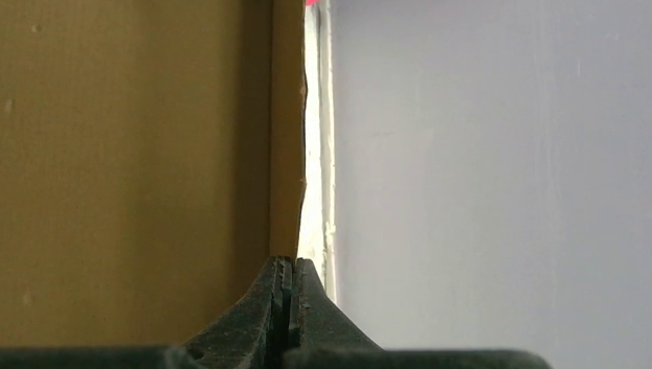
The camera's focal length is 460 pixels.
**What's the range from the camera to the surface at column 499, row 94?
A) 46.7 centimetres B) 94.0 centimetres C) 23.2 centimetres**
A) 46.7 centimetres

**Could you check if the surface at column 237, row 51 is closer to the camera than 16 centimetres?
A) No B) Yes**
A) No

**Which one is deeper in the image, the surface at column 360, row 319 or the surface at column 548, row 33?
A) the surface at column 360, row 319 B) the surface at column 548, row 33**
A) the surface at column 360, row 319

**For this image, determine the depth of the surface at column 264, row 350.
A) 7.3 centimetres B) 14.2 centimetres**
A) 7.3 centimetres

